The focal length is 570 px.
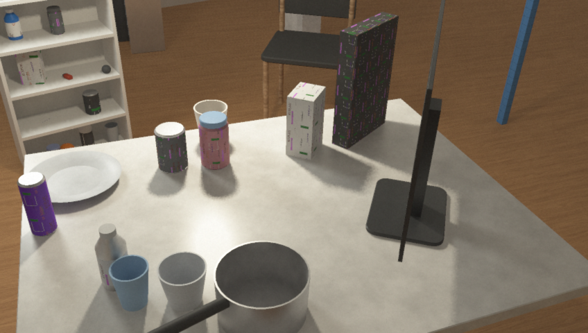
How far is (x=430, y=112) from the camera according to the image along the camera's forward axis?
1136 millimetres

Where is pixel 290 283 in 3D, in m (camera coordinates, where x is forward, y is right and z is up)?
(1.093, -0.007, -0.226)

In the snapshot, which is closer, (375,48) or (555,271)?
(555,271)

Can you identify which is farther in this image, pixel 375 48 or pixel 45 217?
pixel 375 48

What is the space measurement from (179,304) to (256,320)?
0.168 m

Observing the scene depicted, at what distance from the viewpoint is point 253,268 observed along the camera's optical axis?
109.5 cm

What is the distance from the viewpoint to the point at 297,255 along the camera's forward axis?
1.042 metres

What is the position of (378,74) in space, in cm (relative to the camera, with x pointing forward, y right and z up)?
(152.1, 22.8, 24.7)

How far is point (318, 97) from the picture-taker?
1.421 metres

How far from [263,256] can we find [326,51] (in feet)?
6.553

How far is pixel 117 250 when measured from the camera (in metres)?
1.032

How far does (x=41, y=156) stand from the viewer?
1464mm

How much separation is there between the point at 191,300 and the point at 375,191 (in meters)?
0.538

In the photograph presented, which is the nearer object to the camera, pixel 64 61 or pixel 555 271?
pixel 555 271

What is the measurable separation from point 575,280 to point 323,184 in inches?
23.02

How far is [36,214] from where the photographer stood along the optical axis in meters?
1.166

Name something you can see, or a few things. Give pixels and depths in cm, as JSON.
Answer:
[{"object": "cup", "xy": [182, 274], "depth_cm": 107.4}, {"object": "can", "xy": [171, 147], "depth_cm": 136.9}, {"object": "monitor", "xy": [397, 191], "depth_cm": 136.0}, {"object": "bottle", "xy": [109, 252], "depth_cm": 102.6}]

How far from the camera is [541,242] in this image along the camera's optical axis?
123.1 cm
